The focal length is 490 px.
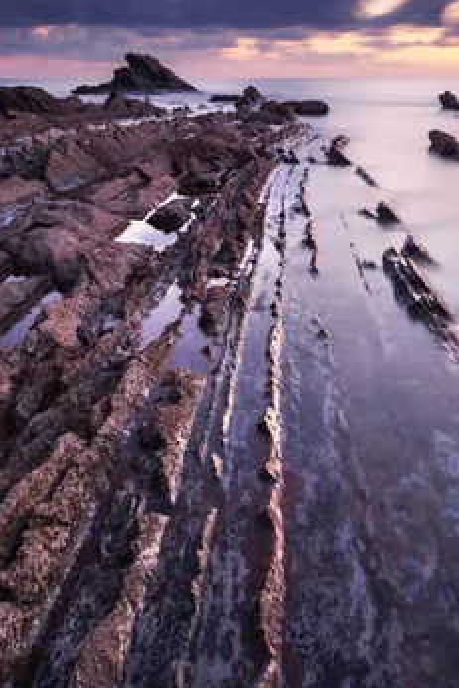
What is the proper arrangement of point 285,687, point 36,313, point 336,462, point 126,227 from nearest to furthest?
point 285,687 < point 336,462 < point 36,313 < point 126,227

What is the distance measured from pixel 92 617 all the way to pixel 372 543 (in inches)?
98.4

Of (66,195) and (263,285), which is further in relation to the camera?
(66,195)

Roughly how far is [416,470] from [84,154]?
23.0 m

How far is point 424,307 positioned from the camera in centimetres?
952

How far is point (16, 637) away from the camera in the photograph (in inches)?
166

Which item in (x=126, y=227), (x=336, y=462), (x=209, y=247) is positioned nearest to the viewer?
(x=336, y=462)

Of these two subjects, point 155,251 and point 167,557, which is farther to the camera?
point 155,251

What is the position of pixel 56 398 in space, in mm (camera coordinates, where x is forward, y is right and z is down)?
(6883, -2204, 639)

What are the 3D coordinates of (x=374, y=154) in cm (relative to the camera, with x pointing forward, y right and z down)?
(3361, 1065, -1401)

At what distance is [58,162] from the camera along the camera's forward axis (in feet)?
71.0

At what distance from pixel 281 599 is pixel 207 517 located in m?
1.07

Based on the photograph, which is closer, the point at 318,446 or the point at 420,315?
the point at 318,446

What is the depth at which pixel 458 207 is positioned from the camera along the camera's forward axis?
18.7 m

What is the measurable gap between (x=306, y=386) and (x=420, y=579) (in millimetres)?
3217

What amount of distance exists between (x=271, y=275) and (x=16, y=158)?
1752cm

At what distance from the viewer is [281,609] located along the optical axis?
4.39 m

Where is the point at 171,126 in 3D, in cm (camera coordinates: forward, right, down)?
(3600, -433, -1660)

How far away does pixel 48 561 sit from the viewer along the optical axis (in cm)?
474

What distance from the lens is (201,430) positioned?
21.0ft

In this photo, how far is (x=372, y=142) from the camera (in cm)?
4002

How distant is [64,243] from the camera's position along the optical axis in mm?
11044

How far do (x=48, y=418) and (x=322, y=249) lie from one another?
9001mm
